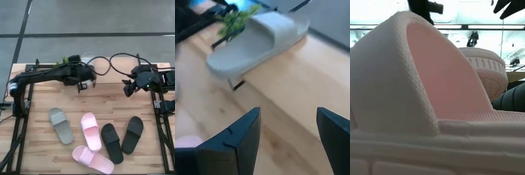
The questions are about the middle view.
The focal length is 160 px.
Straight-line range from the fingertips to the black leg at (237,85): 41.4cm.
From the fingertips, the distance to the green plant at (237,17) comes to 43.3cm.
